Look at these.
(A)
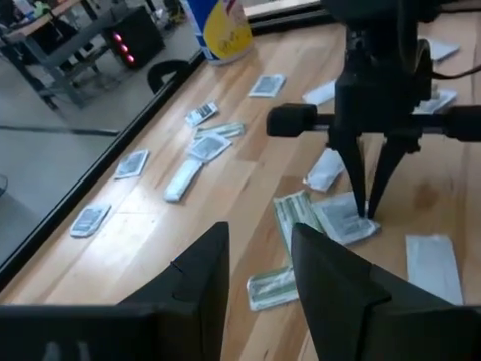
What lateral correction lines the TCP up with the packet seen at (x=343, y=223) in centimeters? Right by 9.6 cm
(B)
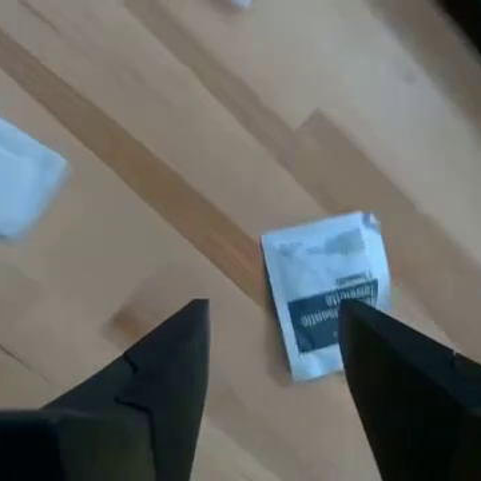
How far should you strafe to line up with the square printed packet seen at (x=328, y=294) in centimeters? Right by 2.4 cm
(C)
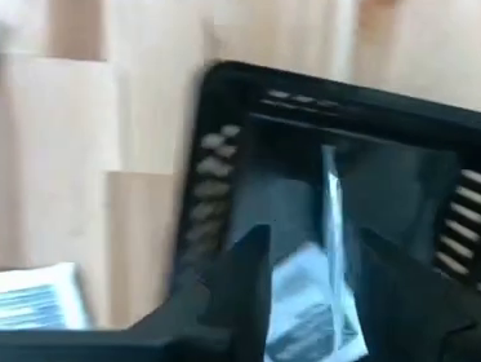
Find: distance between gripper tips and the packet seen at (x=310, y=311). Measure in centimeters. Roughly 7.7 cm
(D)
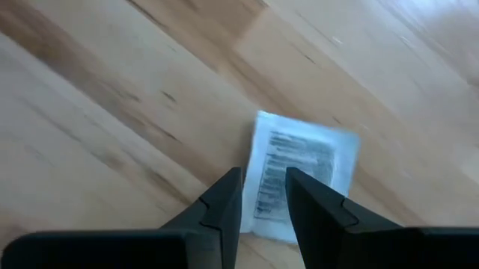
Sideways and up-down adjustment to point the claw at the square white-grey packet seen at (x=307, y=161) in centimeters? Right by 2.0 cm / up by 0.2 cm
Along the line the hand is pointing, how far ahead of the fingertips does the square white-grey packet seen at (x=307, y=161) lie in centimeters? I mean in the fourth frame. Roughly 0.9 cm
